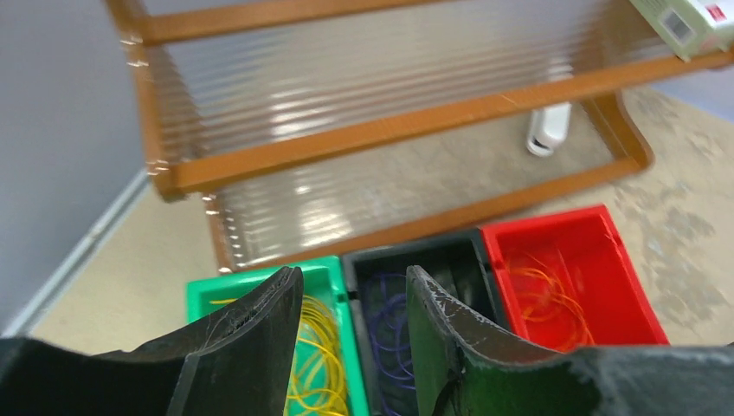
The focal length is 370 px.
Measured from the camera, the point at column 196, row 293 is 28 centimetres away.
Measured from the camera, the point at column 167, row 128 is 23 centimetres away.
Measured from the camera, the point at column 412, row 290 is 13 centimetres away.
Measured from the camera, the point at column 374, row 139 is 25 centimetres away.
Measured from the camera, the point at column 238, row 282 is 29 centimetres away.
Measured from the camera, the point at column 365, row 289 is 36 centimetres away.
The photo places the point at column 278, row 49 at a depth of 44 centimetres.
